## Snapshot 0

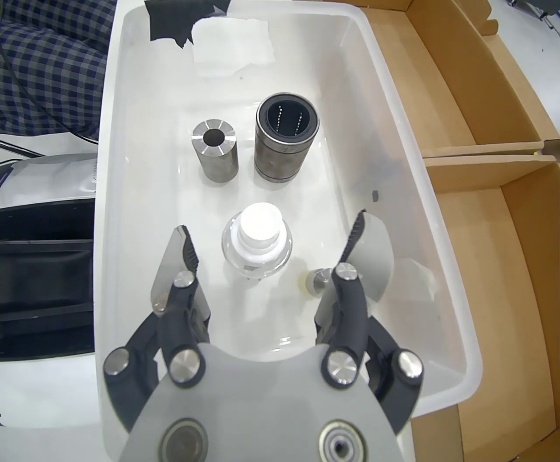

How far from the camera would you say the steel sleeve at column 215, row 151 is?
6.9 in

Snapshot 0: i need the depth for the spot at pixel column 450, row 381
4.2 in

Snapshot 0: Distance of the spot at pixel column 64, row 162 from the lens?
17.6 in

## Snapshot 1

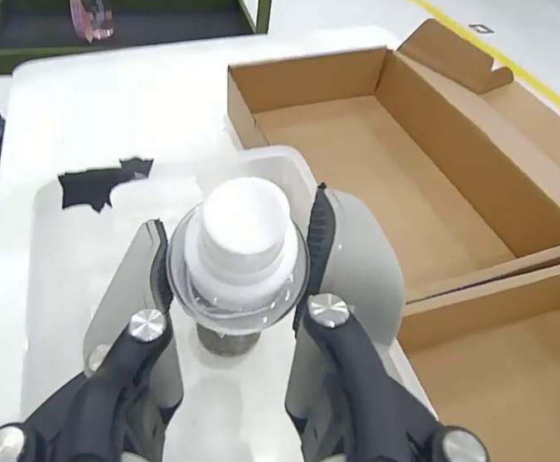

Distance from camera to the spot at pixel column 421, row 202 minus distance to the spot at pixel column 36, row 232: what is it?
6.9 in

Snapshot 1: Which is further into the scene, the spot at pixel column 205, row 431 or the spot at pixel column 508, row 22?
the spot at pixel column 508, row 22

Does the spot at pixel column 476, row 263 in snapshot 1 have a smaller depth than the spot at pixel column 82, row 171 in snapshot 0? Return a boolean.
true

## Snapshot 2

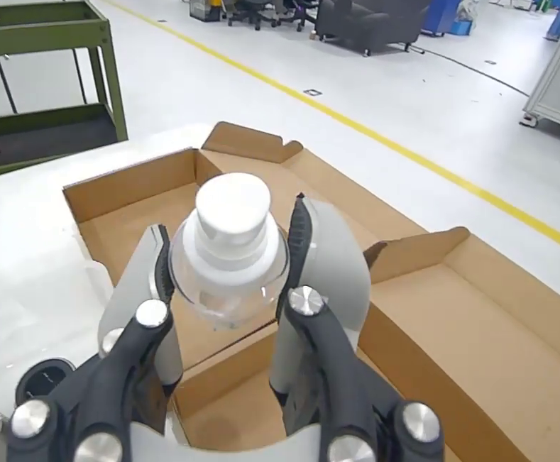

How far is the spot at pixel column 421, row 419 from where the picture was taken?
2.8 in

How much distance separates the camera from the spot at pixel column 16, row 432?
2.3 in

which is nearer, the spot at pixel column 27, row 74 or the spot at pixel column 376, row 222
the spot at pixel column 376, row 222

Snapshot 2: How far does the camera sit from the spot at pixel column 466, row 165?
78.5 in

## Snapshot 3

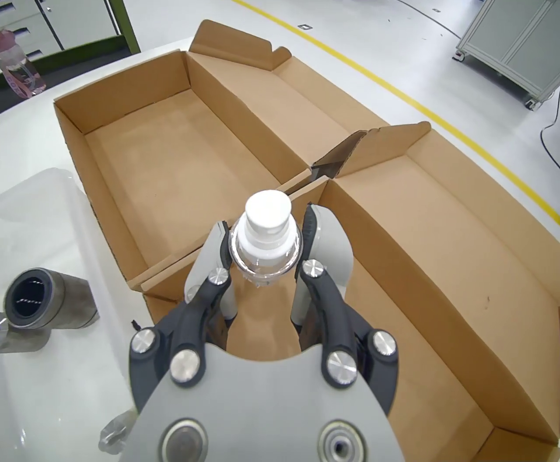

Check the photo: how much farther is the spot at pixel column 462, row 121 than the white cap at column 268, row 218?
51.2 in

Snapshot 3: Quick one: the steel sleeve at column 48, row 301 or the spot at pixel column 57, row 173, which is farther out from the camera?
the spot at pixel column 57, row 173

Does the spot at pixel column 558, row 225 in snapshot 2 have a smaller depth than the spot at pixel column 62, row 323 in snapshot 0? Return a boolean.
false

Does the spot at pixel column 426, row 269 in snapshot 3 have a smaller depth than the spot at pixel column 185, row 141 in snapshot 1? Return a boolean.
true

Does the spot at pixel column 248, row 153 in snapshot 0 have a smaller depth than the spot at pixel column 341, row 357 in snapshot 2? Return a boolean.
false

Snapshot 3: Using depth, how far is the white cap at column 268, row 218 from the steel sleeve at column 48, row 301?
8.3 in

